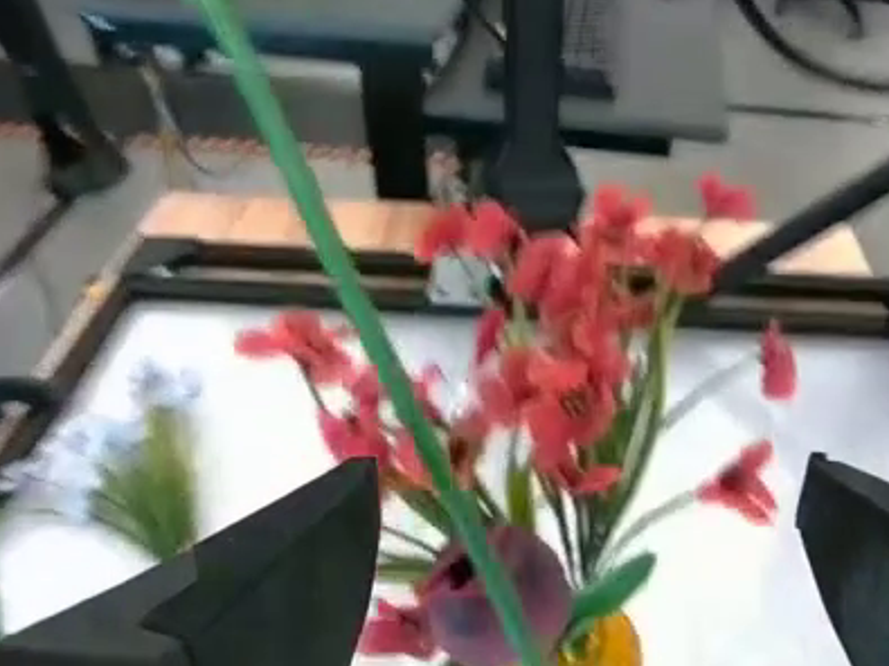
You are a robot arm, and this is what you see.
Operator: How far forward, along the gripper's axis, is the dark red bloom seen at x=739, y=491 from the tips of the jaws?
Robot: 134 mm.
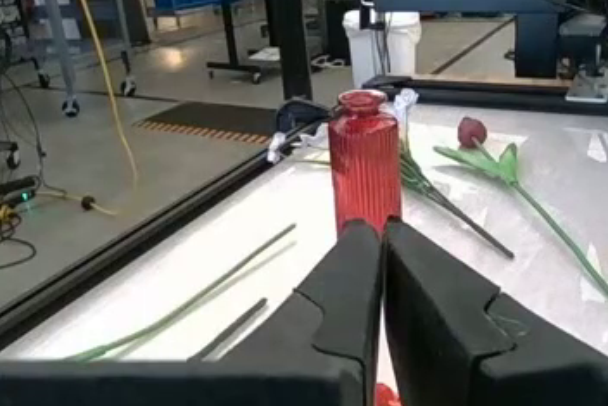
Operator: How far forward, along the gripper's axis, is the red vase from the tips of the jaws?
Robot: 269 mm.
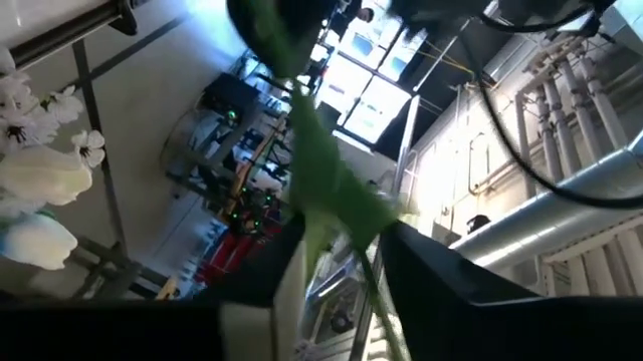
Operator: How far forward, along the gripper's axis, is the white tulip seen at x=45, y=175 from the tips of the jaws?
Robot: 80 mm.
